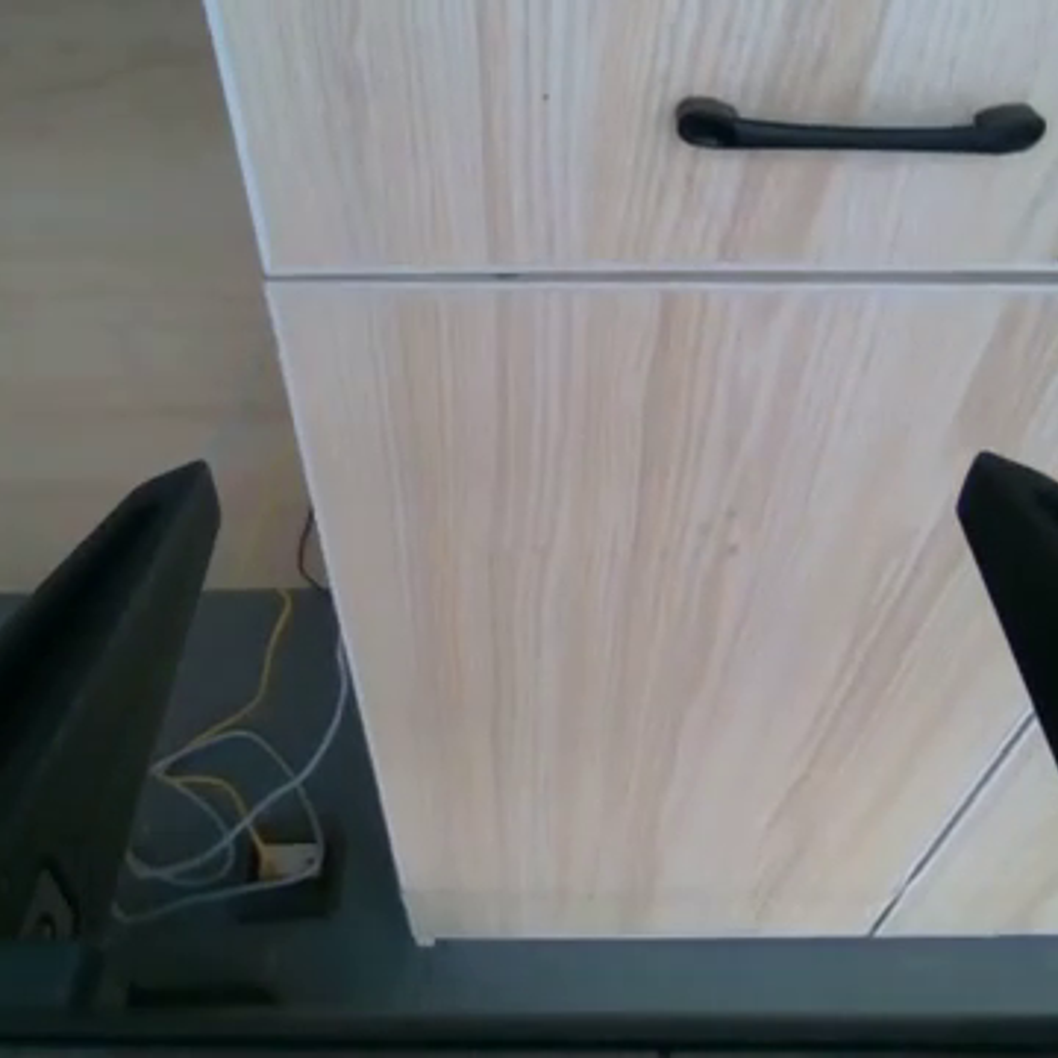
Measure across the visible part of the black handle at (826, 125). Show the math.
Physical size ≈ 14.1 cm
Edges: (677, 123), (1044, 130)
Size in pixels = sqrt((1044 - 677)^2 + (130 - 123)^2) = 367 px
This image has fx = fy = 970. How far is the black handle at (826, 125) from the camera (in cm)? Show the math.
Depth = focal length * physical size / size in pixels = 970 * 14.1 / 367 = 37.3 cm
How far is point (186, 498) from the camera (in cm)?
11.2
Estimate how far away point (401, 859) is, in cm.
84.7
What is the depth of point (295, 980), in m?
0.980
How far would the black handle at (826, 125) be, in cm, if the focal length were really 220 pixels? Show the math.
Depth = focal length * physical size / size in pixels = 220 * 14.1 / 367 = 8.5 cm
